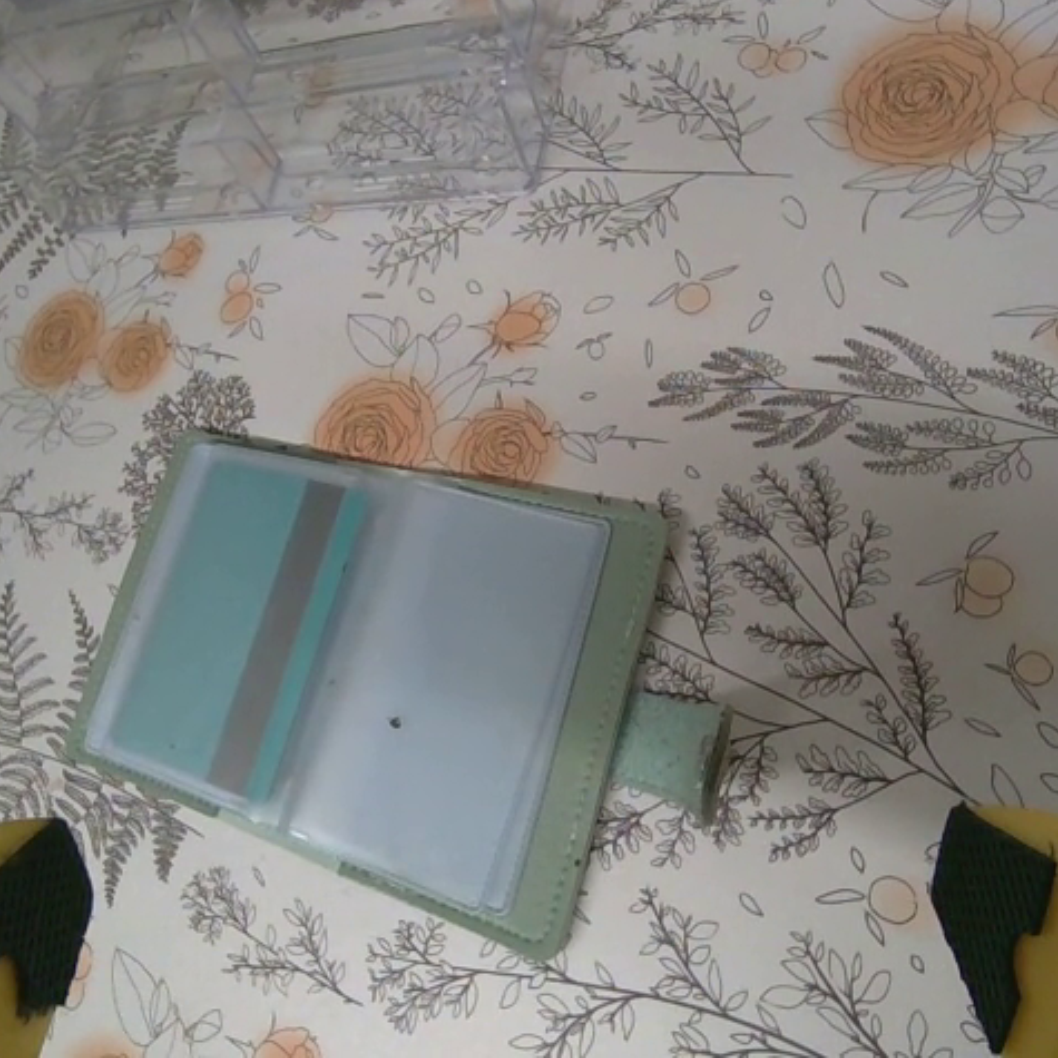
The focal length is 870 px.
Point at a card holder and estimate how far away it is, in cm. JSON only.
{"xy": [453, 702], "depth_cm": 21.3}
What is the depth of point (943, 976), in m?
0.166
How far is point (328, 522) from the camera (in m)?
0.240
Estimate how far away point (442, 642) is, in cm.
21.8
